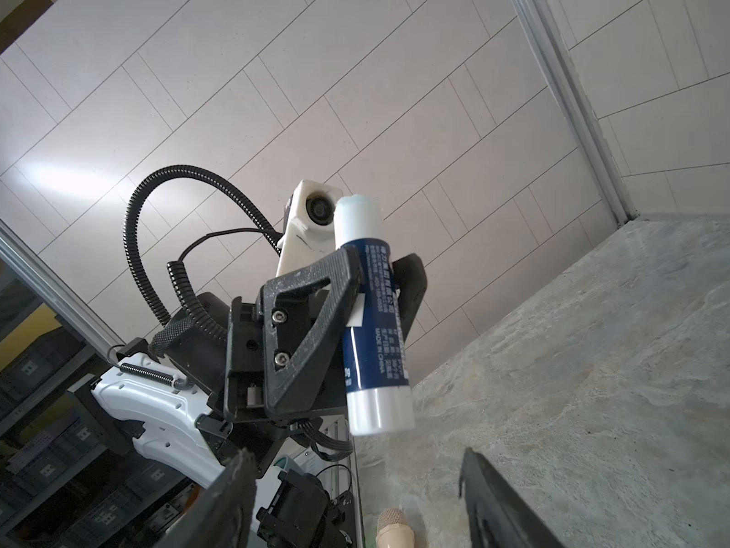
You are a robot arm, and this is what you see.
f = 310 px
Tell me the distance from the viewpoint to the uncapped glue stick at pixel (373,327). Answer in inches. 4.7 in
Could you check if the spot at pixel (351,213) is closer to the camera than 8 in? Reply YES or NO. YES
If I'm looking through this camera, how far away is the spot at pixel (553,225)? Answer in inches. 27.5 in
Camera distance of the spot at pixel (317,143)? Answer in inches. 25.1 in
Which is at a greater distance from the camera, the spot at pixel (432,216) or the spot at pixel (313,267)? the spot at pixel (432,216)
